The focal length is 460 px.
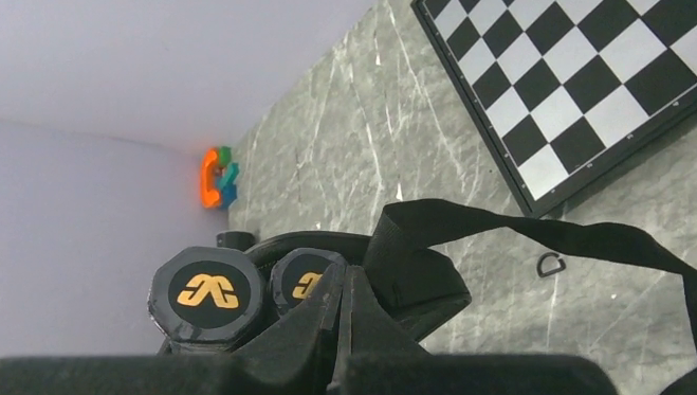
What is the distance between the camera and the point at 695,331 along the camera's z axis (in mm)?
306

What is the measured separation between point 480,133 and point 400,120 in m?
0.149

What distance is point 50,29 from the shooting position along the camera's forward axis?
2.133ft

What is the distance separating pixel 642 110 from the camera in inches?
13.18

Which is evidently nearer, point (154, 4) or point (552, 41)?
point (552, 41)

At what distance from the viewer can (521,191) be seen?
0.408 m

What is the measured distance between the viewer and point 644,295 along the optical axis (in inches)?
13.16

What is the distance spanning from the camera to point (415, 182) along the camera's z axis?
1.792 feet

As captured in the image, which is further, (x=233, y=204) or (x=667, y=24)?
(x=233, y=204)

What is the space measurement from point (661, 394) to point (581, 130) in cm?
20.7

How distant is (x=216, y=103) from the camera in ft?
2.814

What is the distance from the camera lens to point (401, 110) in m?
0.581

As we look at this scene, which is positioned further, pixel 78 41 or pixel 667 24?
pixel 78 41

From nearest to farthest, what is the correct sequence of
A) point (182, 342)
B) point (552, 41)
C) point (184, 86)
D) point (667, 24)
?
1. point (182, 342)
2. point (667, 24)
3. point (552, 41)
4. point (184, 86)

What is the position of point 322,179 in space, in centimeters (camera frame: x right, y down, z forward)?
(-4.0, -2.7, 70.6)

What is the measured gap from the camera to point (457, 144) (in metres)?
0.501

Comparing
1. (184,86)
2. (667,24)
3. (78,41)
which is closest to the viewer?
(667,24)

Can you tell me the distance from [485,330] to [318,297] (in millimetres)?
375

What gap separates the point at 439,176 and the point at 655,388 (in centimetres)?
28.2

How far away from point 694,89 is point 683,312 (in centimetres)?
15.6

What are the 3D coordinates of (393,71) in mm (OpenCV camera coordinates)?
(59, -163, 601)

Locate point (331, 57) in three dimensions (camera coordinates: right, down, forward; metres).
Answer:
(-0.026, -0.218, 0.726)

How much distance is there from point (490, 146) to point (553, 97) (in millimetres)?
72
